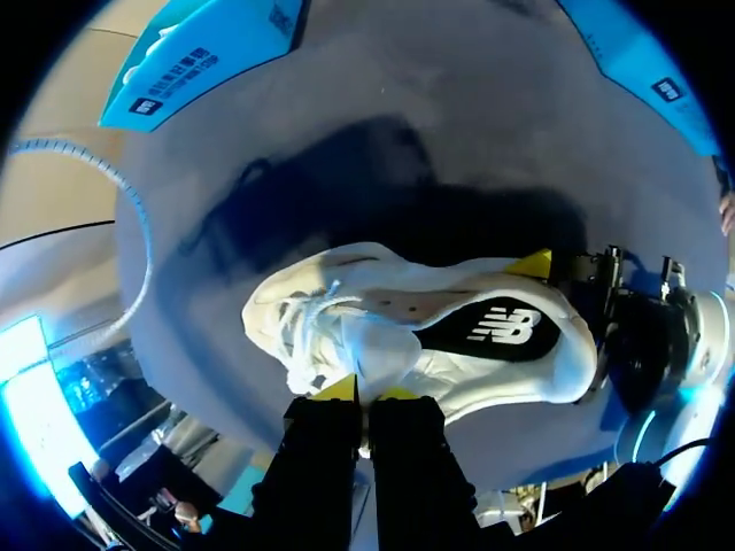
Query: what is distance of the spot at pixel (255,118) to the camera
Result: about 0.220 m
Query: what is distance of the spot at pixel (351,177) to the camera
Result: about 0.211 m
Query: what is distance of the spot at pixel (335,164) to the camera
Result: about 0.212 m
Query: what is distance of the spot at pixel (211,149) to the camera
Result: about 0.244 m
